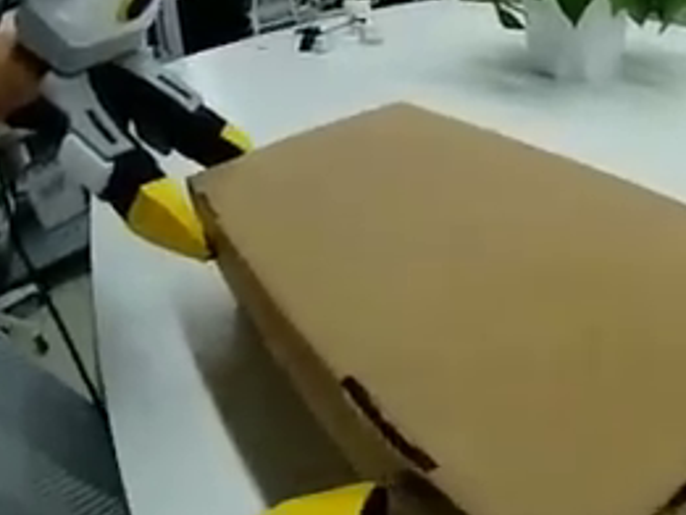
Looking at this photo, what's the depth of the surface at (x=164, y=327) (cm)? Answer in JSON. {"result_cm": 36.3}
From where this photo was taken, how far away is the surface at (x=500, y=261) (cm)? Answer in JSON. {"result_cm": 16.6}
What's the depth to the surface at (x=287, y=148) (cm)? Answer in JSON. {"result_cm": 30.7}
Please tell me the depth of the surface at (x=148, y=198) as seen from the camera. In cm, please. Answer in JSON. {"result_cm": 25.1}
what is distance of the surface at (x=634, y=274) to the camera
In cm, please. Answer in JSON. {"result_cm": 14.4}
